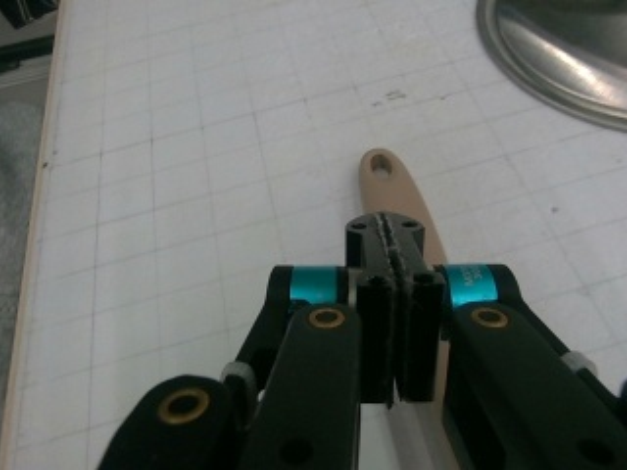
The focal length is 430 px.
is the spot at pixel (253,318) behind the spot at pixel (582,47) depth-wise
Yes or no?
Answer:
no
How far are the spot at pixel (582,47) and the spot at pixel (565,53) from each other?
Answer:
0.8cm
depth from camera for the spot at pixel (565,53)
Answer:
17.8cm
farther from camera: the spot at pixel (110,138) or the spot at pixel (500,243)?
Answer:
the spot at pixel (110,138)
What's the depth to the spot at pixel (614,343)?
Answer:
12.5cm
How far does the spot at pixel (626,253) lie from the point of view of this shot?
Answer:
13.7cm
